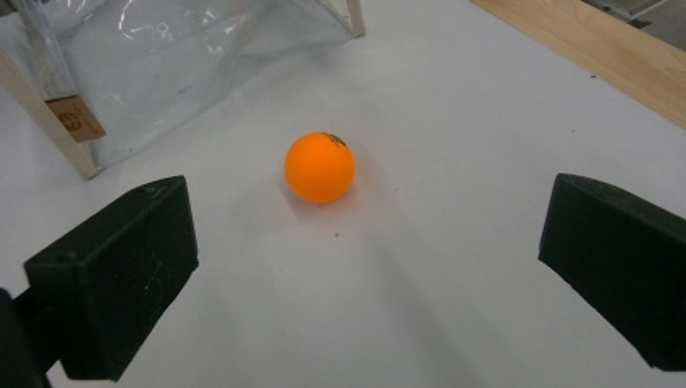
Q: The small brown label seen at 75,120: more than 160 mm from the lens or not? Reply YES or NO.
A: YES
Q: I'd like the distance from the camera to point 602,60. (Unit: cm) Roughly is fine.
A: 28 cm
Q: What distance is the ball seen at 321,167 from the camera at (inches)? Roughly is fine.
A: 7 in
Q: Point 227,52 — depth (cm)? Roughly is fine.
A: 30 cm
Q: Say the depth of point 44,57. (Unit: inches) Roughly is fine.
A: 12 in
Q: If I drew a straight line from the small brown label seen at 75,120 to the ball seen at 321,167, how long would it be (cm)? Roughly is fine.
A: 16 cm
